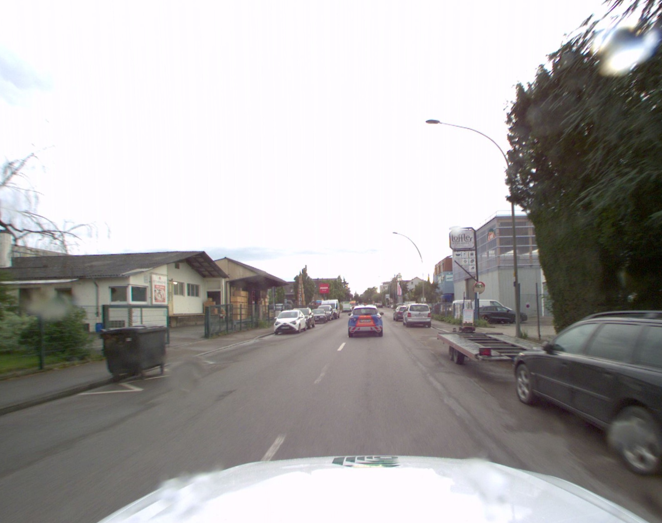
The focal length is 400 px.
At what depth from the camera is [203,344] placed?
18.4 meters

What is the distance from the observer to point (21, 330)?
13812 millimetres

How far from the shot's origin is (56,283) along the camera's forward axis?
90.7ft

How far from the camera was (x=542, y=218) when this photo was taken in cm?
1249

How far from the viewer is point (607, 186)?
6.78 metres

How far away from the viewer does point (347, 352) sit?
12991mm

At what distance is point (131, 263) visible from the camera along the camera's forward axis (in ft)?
104

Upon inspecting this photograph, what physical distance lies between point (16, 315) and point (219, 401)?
10.8m

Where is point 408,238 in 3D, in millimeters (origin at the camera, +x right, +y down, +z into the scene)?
(9323, -2541, 47307)

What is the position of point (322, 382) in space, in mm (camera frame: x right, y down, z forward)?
(-160, 2427, 7895)

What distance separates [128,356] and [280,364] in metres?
3.64

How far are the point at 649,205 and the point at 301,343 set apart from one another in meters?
12.9

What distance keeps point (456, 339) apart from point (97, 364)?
1023cm

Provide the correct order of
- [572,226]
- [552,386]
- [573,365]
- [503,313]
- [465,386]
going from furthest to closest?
[503,313]
[572,226]
[465,386]
[552,386]
[573,365]

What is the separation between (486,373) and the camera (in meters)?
8.01

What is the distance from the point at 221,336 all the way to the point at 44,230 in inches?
426

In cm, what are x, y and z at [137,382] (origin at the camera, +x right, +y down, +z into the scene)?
(-442, 278, 934)

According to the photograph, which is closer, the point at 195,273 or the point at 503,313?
the point at 503,313

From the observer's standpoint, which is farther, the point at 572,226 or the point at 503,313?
the point at 503,313

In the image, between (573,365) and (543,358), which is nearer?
(573,365)

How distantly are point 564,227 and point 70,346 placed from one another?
15.1 m

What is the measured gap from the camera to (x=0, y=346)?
1312cm

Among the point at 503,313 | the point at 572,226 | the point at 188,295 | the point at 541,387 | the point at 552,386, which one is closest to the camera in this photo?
the point at 552,386
